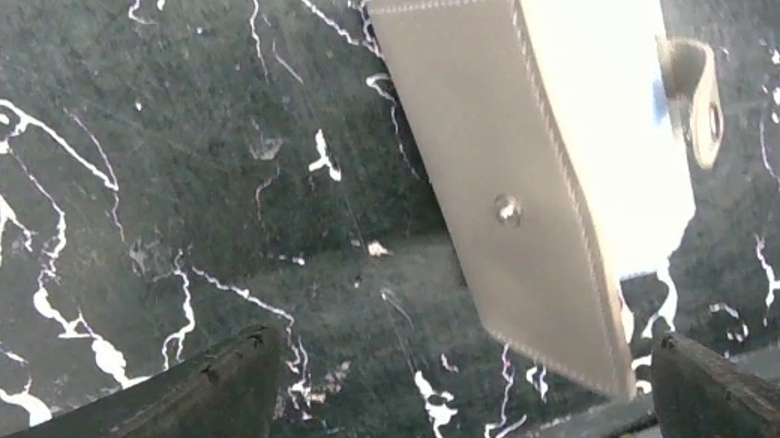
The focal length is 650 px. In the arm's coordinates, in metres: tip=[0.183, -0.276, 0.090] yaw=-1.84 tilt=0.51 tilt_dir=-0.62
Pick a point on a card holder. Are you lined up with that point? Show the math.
Card holder: at (539, 158)
Going straight down, the gripper lands at: (423, 234)
Offset right in the picture ≈ 0.016 m
Offset up in the picture ≈ 0.042 m
Picture right, in the arm's axes = (cos(yaw), sin(yaw)) = (cos(-1.84), sin(-1.84)) = (-0.266, -0.964)
Picture up, in the arm's axes = (-sin(yaw), cos(yaw)) = (0.964, -0.266)
Move = offset right * picture right + offset up * picture up = 0.016 * (-0.266, -0.964) + 0.042 * (0.964, -0.266) = (0.036, -0.027) m
Goal = tip + move = (0.183, -0.276) + (0.036, -0.027) = (0.219, -0.303) m
Length of the move = sqrt(0.036^2 + (-0.027)^2) = 0.045 m
Lined up (within 0.02 m)? 0.045 >= 0.02, so no
